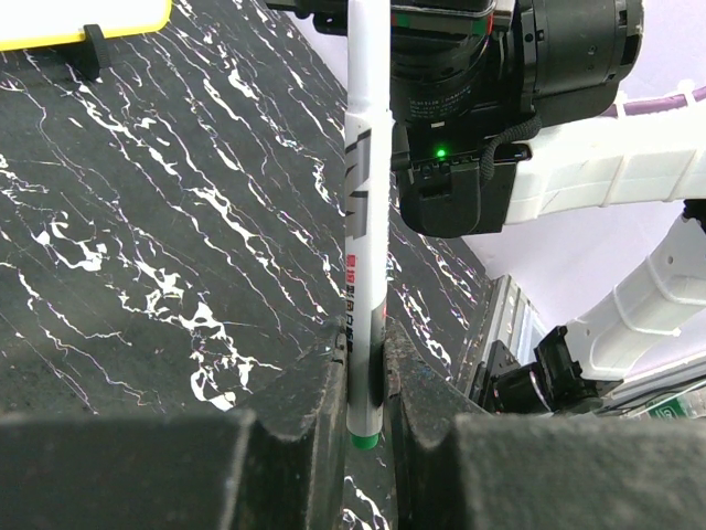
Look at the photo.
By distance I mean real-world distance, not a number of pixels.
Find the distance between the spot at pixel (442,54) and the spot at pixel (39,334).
26.0cm or so.
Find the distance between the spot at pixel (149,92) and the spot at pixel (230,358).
25.4cm or so.
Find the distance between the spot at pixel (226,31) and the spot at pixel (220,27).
0.9cm or so.
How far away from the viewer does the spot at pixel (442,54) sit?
It's about 19.4cm away.
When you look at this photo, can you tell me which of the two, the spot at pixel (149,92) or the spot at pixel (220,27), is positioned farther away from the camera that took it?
The farther one is the spot at pixel (220,27).
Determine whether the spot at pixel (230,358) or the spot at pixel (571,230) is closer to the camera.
The spot at pixel (230,358), it seems.
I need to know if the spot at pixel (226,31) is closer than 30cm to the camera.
no
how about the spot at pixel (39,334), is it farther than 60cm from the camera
no
